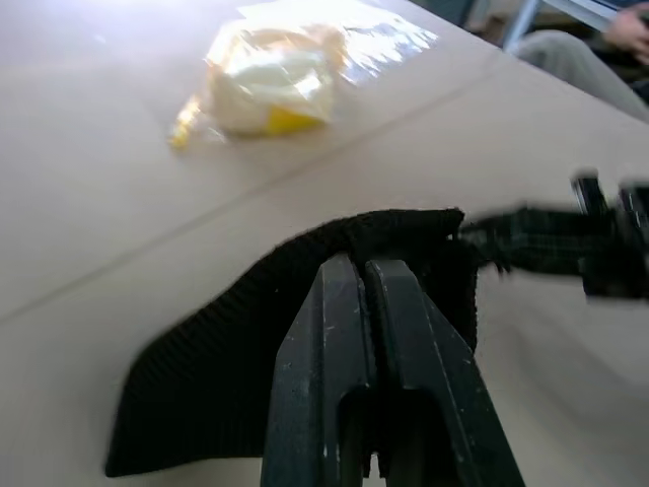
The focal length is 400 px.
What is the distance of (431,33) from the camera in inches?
21.23

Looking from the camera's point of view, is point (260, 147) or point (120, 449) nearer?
point (120, 449)

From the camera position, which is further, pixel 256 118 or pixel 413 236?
pixel 256 118

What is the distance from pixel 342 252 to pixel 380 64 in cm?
40.7

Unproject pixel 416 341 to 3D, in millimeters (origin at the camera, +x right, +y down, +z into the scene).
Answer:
(15, 16, 64)

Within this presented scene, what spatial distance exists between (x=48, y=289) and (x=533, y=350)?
263 millimetres

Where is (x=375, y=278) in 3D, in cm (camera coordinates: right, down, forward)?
(1.0, 0.7, 7.7)

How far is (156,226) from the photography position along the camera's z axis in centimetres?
23.9

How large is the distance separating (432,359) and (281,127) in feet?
0.97

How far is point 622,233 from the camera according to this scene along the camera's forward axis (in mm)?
185

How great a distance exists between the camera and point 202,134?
1.005ft

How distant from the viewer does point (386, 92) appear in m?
0.41

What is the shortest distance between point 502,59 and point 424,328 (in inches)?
23.08

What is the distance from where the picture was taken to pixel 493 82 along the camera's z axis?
48.1cm

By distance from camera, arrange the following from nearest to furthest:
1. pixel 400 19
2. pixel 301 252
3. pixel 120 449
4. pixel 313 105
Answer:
pixel 301 252
pixel 120 449
pixel 313 105
pixel 400 19

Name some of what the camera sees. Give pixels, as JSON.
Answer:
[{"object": "black cloth", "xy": [223, 376]}, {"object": "table", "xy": [537, 117]}]

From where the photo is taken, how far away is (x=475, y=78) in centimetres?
48.0

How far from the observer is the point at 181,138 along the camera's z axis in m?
0.30
